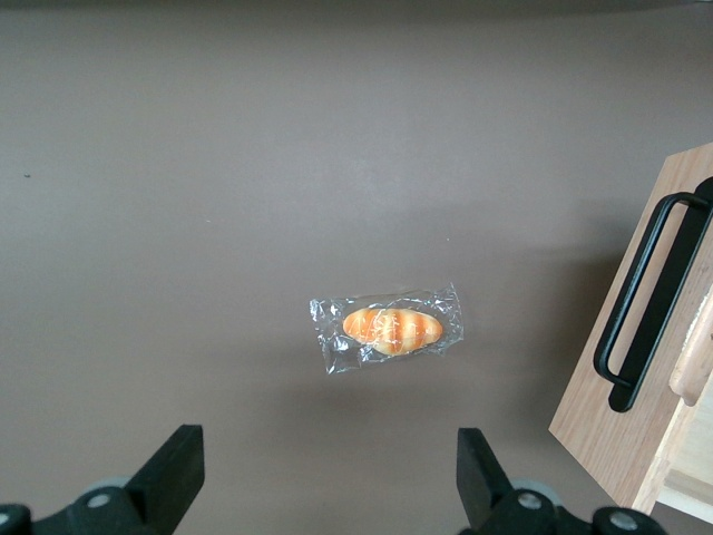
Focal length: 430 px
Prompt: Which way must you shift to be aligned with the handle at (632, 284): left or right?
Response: right

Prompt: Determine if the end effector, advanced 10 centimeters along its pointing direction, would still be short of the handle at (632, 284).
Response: yes

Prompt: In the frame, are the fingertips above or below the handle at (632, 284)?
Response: below

